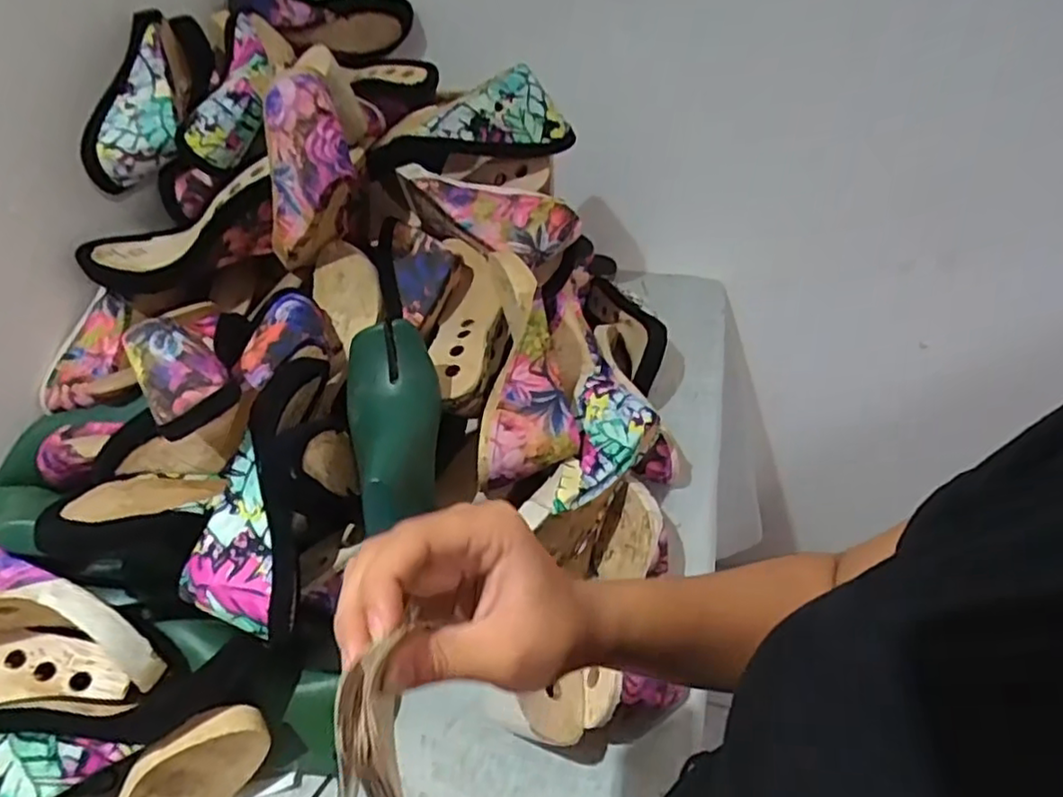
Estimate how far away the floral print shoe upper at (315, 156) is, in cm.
60.6
